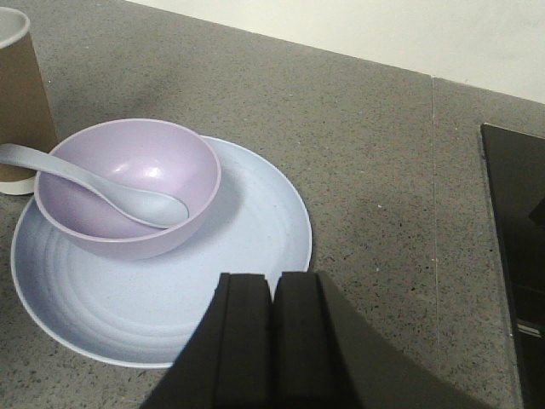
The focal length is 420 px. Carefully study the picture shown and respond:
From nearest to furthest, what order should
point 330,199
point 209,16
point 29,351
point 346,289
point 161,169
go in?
point 29,351 → point 346,289 → point 161,169 → point 330,199 → point 209,16

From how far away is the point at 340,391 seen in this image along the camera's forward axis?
0.226 feet

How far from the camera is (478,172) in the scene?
0.469 m

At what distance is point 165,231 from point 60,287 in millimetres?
91

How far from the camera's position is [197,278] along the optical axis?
320 millimetres

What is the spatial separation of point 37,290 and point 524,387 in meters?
0.344

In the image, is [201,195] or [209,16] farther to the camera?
[209,16]

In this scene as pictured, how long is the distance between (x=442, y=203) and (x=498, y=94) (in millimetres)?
271

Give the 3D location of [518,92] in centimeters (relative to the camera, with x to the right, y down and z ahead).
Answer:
(34.2, -13.9, 59.5)

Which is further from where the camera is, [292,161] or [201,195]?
[292,161]

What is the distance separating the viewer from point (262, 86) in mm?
534

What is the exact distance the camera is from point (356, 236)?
14.94 inches

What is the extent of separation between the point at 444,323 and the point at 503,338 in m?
0.046

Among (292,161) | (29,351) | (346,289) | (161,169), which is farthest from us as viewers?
(292,161)

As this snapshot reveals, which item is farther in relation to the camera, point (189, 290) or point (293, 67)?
point (293, 67)

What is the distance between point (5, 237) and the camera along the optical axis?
33.3 cm

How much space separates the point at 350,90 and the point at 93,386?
440mm

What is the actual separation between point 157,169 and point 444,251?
0.876ft

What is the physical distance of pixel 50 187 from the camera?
310mm

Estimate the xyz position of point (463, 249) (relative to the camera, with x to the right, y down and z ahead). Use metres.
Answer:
(0.173, 0.052, 0.387)

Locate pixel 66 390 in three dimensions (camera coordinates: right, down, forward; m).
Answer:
(-0.127, 0.123, 0.262)

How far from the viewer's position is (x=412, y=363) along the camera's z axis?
74 millimetres

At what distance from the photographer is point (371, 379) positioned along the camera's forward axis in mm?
65
